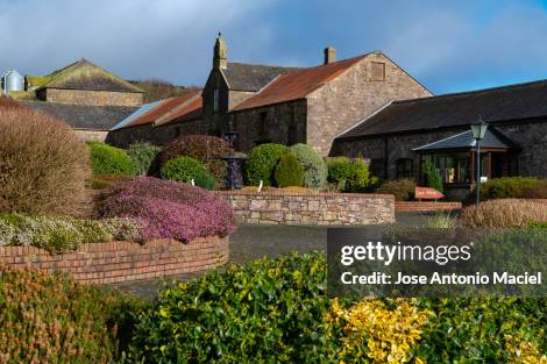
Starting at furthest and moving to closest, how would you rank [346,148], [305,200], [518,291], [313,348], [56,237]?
[346,148] > [305,200] > [56,237] > [518,291] > [313,348]

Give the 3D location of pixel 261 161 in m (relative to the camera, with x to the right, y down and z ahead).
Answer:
(-0.54, -0.92, 30.22)

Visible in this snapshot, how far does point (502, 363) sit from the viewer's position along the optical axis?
14.3 feet

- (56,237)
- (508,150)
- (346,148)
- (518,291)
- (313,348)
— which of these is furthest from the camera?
(346,148)

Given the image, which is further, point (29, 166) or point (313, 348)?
point (29, 166)

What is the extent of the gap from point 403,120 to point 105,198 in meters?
28.4

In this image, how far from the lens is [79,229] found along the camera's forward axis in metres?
9.05

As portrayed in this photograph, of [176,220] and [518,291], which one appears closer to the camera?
[518,291]

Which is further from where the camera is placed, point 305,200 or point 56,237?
point 305,200

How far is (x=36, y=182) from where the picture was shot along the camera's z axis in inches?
383

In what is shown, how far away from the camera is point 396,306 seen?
4558 mm

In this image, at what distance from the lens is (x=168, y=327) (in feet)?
14.0

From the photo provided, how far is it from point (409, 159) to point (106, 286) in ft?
95.1

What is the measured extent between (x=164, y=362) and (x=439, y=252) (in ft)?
8.66

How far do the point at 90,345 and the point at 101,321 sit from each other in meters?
0.39

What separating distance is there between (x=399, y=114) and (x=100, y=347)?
3611cm

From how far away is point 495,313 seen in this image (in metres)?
4.77

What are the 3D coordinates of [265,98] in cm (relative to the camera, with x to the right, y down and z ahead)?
(-50, -551, 4536)

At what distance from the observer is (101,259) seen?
29.0 feet

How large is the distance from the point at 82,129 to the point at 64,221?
5555cm

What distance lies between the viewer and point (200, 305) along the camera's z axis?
14.0ft

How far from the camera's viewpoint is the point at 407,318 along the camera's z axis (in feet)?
14.5

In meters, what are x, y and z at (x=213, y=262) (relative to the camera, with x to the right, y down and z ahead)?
(-0.91, 1.22, 10.48)
